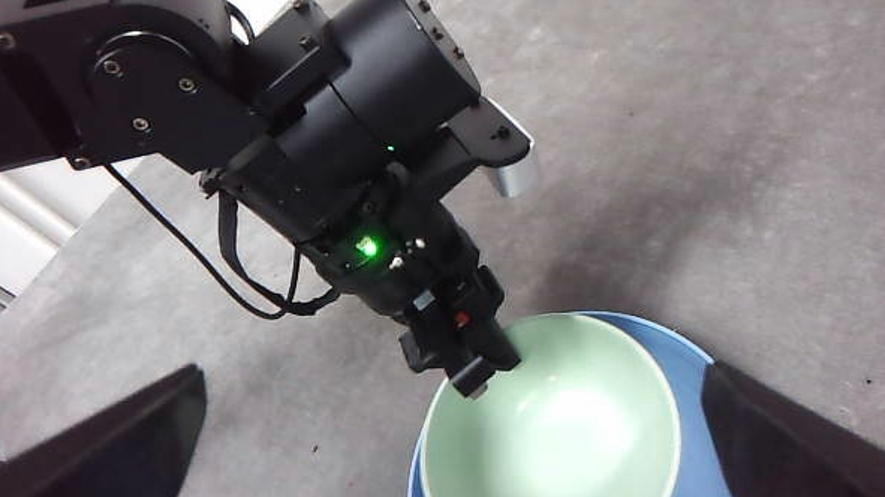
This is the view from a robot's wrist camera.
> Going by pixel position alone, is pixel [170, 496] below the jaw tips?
Yes.
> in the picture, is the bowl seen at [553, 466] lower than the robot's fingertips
Yes.
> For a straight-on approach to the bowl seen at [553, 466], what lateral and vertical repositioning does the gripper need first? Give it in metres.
Move the gripper 0.057m right and 0.200m down.
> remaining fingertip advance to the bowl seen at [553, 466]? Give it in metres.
0.208m ahead.
